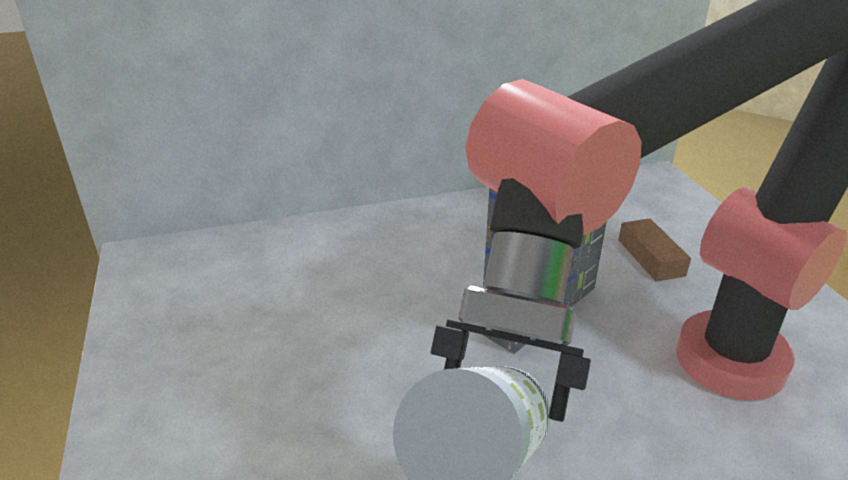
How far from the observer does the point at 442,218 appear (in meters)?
1.093

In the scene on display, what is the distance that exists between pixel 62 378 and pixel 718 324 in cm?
166.3

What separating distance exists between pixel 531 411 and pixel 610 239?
0.654m

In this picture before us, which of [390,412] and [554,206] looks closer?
[554,206]

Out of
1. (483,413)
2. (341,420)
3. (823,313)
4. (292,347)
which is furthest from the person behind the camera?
(823,313)

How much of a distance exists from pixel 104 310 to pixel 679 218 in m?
0.874

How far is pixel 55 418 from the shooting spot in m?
1.669

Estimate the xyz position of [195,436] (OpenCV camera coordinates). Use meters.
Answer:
(-0.246, 0.212, 0.726)

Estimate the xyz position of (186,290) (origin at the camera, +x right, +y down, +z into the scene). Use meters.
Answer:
(-0.330, 0.070, 0.936)

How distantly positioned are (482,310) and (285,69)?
0.592 meters

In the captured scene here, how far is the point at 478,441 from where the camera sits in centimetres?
38.3

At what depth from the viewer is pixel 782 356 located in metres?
0.780

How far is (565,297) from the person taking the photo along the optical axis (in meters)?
0.878

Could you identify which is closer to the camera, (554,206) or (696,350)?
(554,206)

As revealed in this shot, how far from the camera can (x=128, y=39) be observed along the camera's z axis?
88.7 cm

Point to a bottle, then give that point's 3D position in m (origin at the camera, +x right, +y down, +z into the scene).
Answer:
(470, 424), at (0.027, 0.106, 0.386)

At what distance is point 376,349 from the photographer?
839 millimetres

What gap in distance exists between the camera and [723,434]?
730mm
